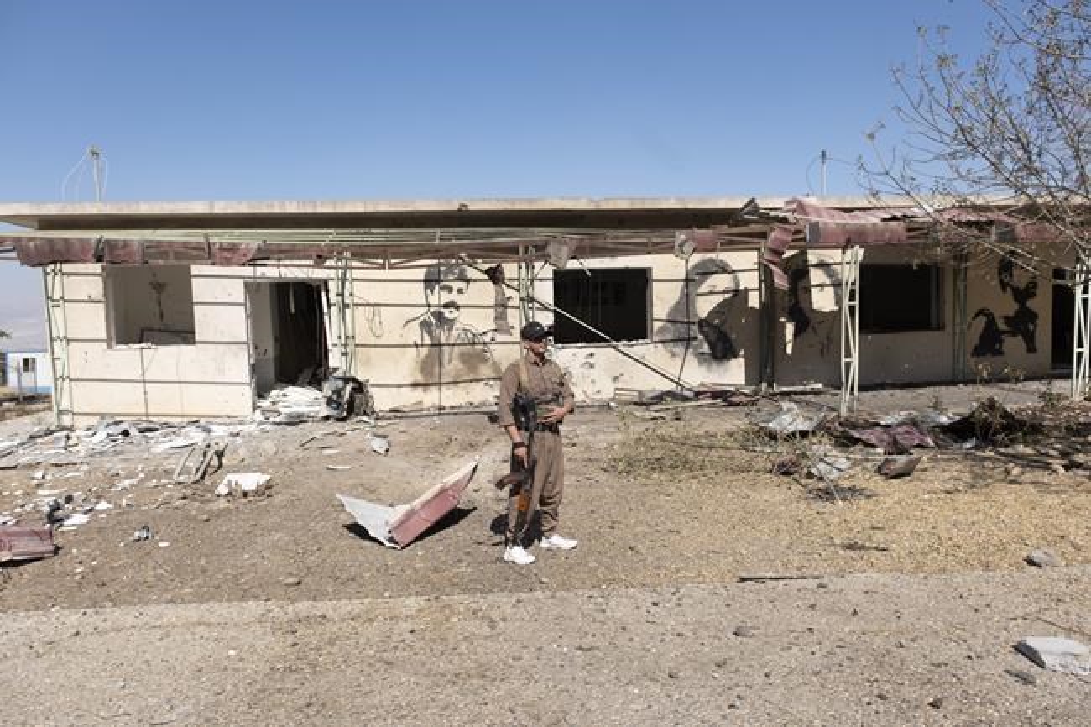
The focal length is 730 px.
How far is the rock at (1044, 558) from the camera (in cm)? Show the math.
Edge pixels: (1023, 560), (1059, 560)
Real size ~ 26.1 cm
Apparent size = 1059 - 1023 = 36 px
Depth = focal length * real size / apparent size = 730 * 26.1 / 36 = 529.2 cm
